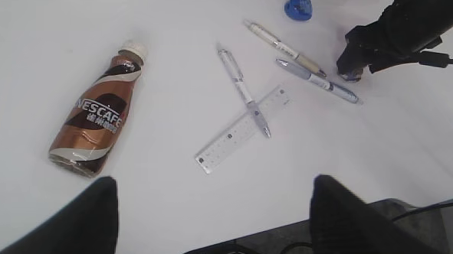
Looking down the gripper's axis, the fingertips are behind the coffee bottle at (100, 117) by 263 millimetres.
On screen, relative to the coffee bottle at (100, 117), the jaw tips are lower.
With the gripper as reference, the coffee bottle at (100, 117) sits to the left.
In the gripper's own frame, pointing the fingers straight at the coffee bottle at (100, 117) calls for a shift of 118 millimetres to the left and 83 millimetres down.
